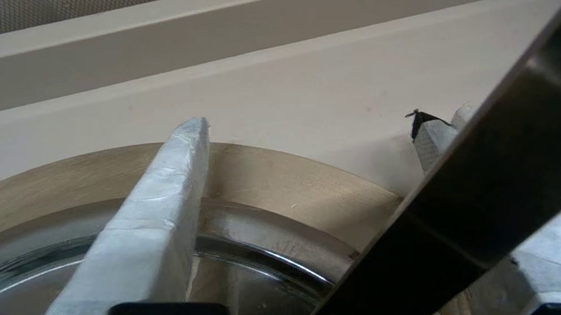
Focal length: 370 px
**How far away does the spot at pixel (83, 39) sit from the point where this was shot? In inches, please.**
5.9

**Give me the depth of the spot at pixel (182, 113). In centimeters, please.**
15.9

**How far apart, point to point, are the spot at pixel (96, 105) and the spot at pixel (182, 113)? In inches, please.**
1.5

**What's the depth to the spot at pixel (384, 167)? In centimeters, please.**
14.2

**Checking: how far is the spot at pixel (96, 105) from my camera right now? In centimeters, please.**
16.1

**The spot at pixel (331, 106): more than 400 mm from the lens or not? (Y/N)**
N

